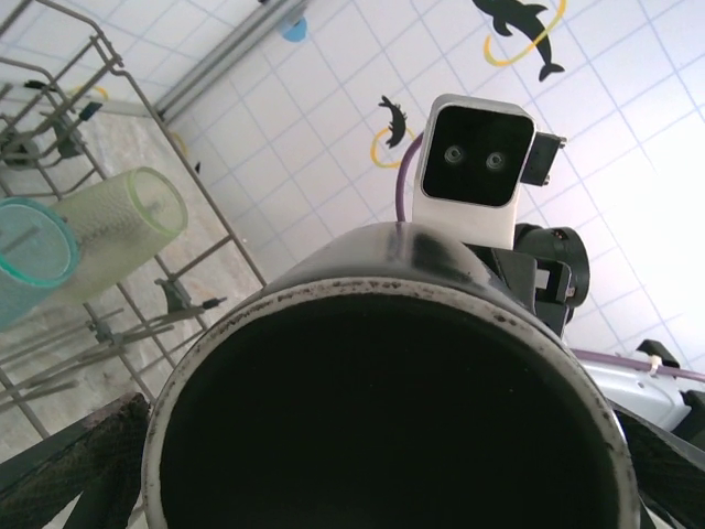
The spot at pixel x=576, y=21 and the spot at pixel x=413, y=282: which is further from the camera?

the spot at pixel x=576, y=21

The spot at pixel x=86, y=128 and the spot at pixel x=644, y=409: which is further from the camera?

the spot at pixel x=86, y=128

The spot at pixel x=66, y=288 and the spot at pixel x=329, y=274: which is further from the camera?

the spot at pixel x=66, y=288

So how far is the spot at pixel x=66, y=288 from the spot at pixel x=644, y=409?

470 millimetres

